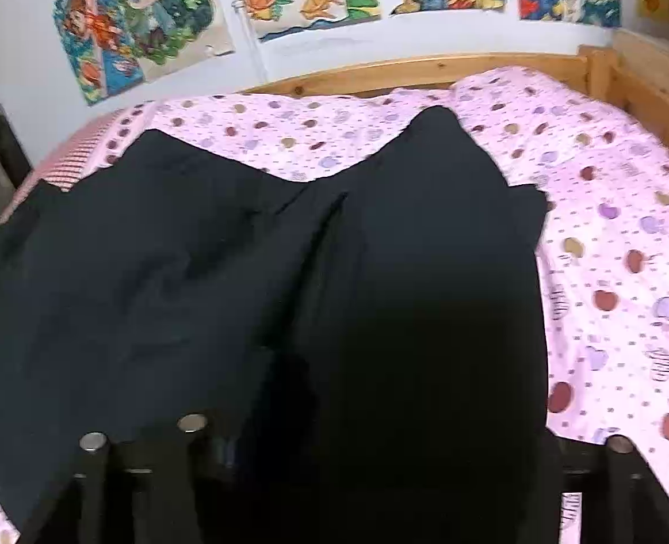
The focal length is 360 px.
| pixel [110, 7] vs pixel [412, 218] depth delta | 0.37 metres |
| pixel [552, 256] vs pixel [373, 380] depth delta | 0.11 metres |
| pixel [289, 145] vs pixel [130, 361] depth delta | 0.30 metres |
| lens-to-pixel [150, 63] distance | 0.64 metres |
